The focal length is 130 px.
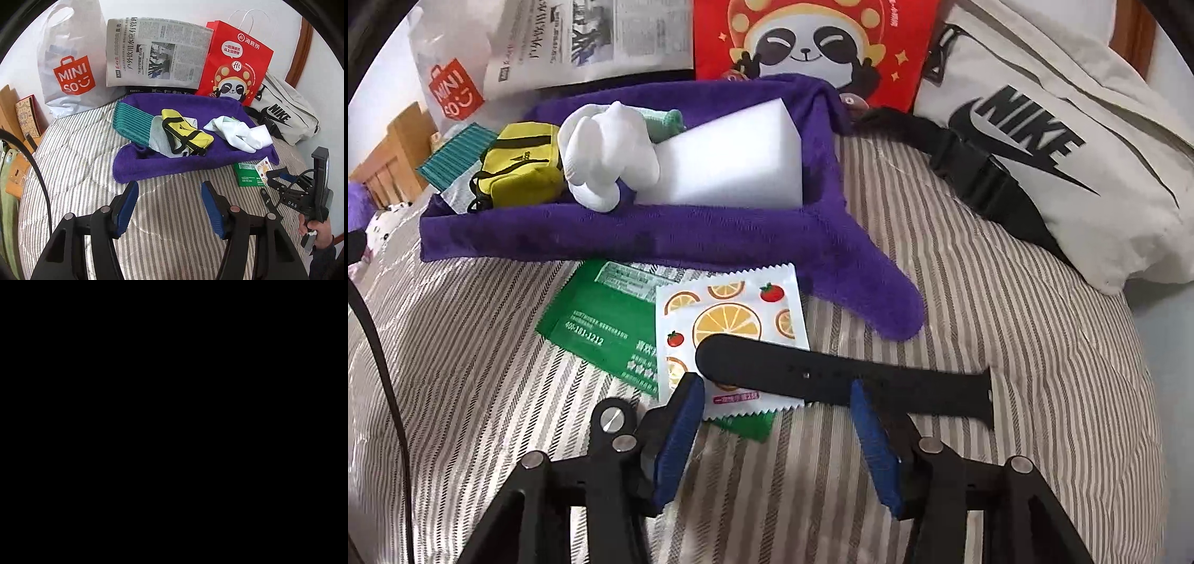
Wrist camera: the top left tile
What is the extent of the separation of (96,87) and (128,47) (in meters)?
0.126

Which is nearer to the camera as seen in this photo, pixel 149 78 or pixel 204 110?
pixel 149 78

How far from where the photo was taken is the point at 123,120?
18.6cm

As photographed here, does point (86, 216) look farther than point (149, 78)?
No

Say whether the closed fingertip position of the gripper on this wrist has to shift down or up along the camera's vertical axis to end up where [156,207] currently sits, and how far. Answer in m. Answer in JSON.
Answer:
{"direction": "down", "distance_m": 0.050}

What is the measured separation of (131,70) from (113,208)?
0.301 m

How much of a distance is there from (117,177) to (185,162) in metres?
0.109

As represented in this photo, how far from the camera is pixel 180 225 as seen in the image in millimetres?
170

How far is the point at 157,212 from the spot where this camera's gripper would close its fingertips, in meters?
0.076

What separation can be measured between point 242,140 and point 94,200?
0.281 metres

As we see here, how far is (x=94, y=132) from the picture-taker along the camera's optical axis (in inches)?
10.09

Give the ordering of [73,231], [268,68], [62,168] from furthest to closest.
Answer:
1. [268,68]
2. [62,168]
3. [73,231]

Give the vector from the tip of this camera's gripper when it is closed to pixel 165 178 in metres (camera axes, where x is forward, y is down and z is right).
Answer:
(0.087, 0.013, -0.007)

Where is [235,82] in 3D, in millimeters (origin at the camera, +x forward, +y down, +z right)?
(343, -215, 209)

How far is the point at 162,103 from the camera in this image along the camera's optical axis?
1.063ft

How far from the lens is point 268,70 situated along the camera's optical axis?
0.306 meters

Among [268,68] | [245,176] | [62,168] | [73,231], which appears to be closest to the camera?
[73,231]

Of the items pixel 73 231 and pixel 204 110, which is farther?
pixel 204 110

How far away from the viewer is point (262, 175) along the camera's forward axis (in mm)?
243

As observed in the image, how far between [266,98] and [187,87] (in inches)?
11.95

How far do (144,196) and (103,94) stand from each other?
26.8 centimetres

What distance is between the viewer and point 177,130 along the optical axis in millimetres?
223

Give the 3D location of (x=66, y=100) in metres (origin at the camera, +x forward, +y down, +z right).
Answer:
(0.239, -0.125, -0.262)

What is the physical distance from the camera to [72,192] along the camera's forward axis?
0.167 m

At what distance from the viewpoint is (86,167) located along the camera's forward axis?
8.02 inches

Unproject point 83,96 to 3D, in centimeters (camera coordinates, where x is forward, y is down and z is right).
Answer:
(24.8, -12.7, -20.8)

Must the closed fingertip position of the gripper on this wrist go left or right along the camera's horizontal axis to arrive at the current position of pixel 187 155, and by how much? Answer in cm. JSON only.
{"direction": "right", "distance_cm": 3.0}
